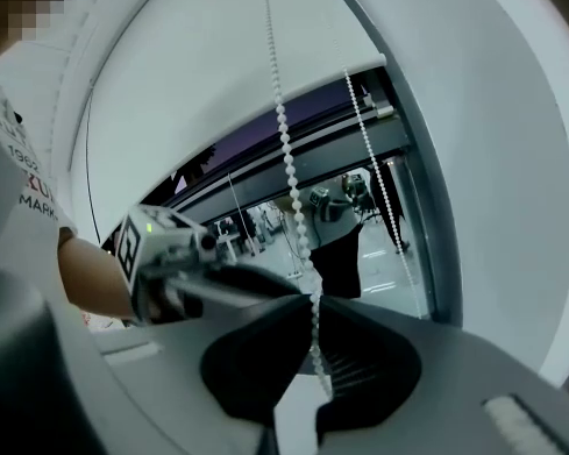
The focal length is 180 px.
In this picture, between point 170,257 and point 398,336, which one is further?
point 170,257

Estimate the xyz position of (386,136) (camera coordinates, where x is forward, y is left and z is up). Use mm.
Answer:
(288, -203, 185)

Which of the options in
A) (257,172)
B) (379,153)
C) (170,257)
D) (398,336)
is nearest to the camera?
(398,336)

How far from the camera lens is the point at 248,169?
0.422m

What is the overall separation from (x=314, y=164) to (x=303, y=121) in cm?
10.3

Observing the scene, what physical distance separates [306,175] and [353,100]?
0.626ft

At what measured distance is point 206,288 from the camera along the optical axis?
127mm

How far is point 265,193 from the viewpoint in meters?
0.431

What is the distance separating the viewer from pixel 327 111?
321 mm

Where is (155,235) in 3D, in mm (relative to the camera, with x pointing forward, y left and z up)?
(138, 110, -8)

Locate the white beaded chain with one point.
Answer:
[287, 169]

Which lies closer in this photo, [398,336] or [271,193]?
[398,336]

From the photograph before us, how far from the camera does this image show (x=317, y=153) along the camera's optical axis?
355 millimetres

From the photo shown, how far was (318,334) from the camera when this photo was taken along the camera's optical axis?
0.339ft

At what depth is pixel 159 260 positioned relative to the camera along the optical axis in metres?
0.140

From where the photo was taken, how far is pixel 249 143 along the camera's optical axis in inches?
16.43

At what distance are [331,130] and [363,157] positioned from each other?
8.9 cm

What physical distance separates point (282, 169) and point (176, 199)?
1.351 ft
